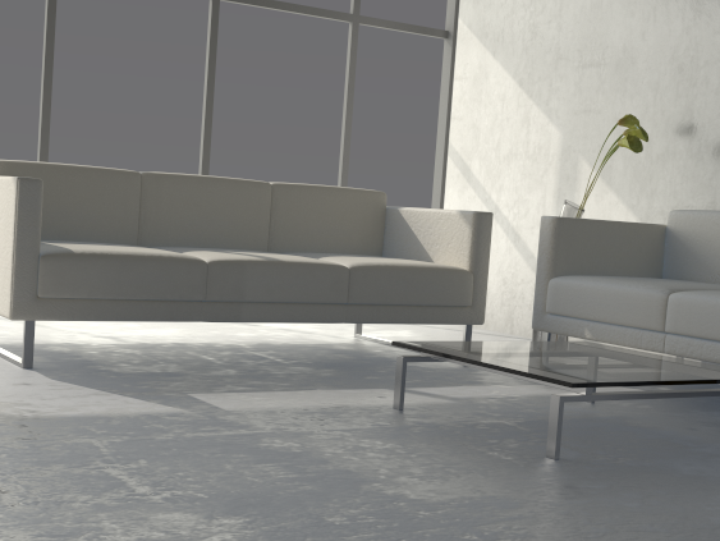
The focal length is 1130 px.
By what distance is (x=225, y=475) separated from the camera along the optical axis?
2.30 m

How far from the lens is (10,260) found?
3.42 meters

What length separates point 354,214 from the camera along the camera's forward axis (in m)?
4.78

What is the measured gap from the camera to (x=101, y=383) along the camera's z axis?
10.8 ft

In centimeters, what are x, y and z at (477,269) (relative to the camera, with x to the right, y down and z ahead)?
(45, 0, 441)

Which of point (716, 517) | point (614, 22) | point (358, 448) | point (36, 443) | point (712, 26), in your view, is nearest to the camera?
point (716, 517)

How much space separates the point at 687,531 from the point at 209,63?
192 inches

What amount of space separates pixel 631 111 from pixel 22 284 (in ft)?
9.56

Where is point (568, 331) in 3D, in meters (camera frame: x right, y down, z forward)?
(0.77, 0.23, 4.24)

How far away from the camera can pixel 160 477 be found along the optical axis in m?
2.23

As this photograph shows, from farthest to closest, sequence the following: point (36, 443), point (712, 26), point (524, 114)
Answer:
point (524, 114), point (712, 26), point (36, 443)

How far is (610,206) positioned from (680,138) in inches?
18.6

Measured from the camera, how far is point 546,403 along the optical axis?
3.58 meters

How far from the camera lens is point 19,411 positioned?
279 cm

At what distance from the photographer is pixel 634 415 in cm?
349

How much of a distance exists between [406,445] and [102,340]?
1885mm

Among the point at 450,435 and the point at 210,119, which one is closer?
the point at 450,435

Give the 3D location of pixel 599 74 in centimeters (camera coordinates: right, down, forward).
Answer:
(110, -90, 531)

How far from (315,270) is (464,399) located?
78cm

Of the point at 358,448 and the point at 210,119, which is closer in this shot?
the point at 358,448

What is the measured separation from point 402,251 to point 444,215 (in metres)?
0.31

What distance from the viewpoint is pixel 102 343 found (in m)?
4.20
